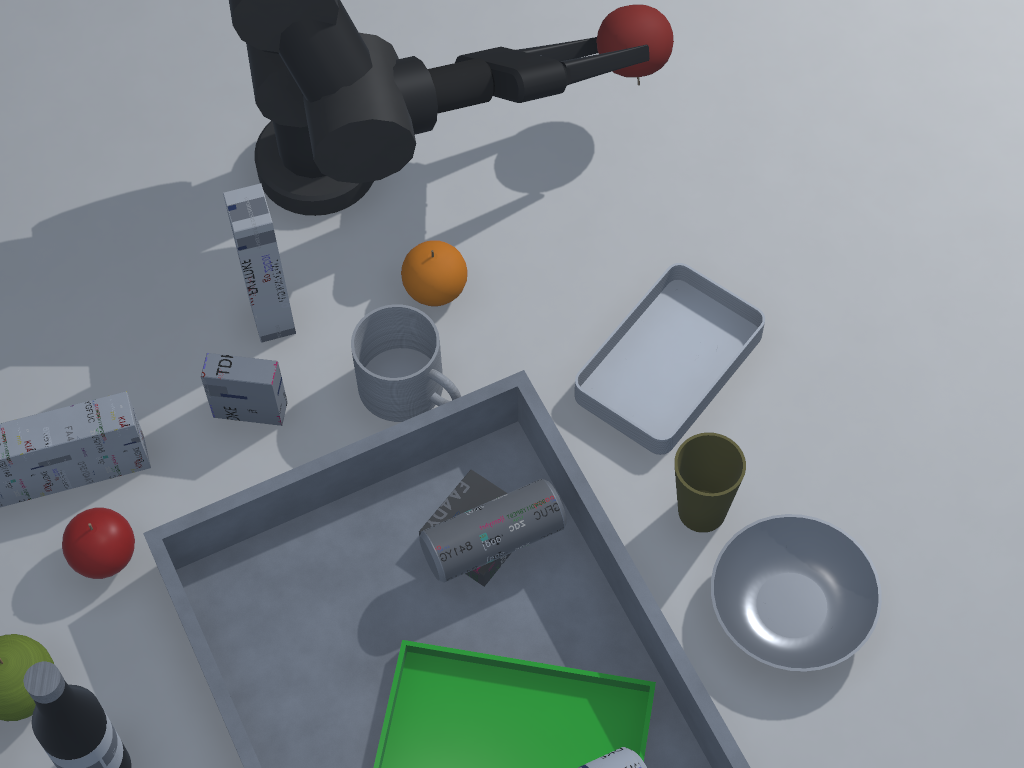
The cup seen at (707, 474): less than 2.8 m from camera? Answer yes or no.
=> yes
How far away does the bowl seen at (796, 592) sit from the point where this was shot?
=> 1.82 m
Range to pixel (47, 418)?
=> 1.83 m
Say the depth of pixel (352, 198).
=> 2.05 m
please estimate depth for the mug seen at (398, 355)
=> 1.96 m
Please tell me the depth of the tray seen at (669, 358) as seen from the camera.
=> 1.96 m
